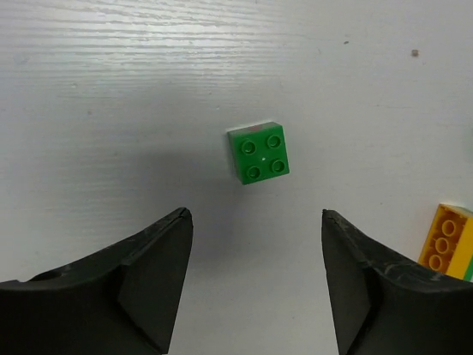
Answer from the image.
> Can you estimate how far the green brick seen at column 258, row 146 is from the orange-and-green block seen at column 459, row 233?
~18.0 centimeters
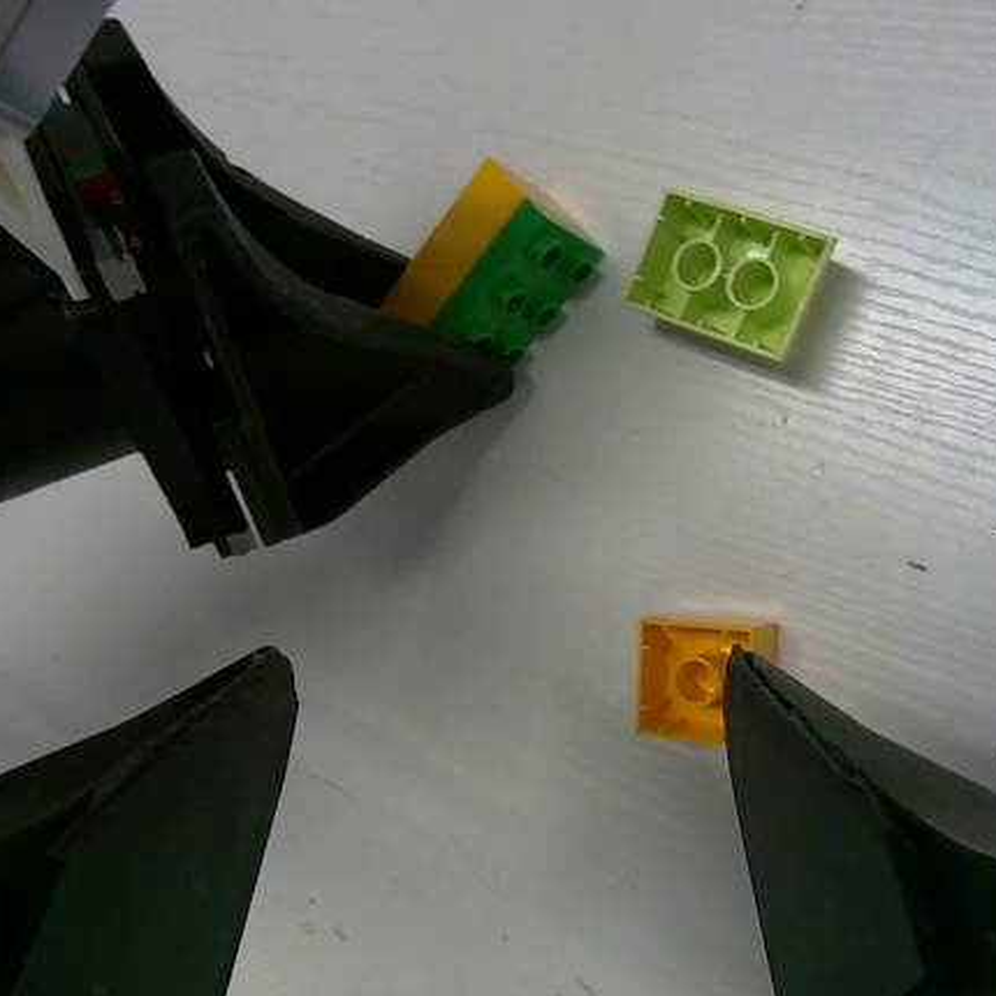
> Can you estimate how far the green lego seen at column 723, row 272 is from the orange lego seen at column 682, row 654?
~10.0 centimeters
